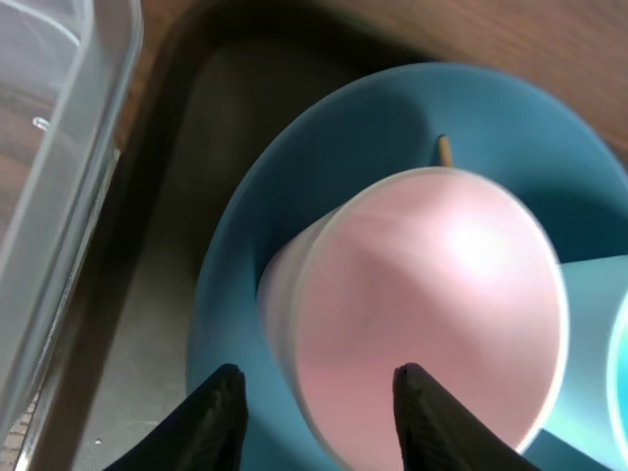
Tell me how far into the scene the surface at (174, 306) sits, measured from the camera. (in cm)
16.2 centimeters
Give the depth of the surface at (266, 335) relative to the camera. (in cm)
15.4 centimeters
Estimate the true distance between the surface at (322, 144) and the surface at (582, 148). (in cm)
11.0 centimeters
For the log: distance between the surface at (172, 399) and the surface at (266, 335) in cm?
4.5 centimeters
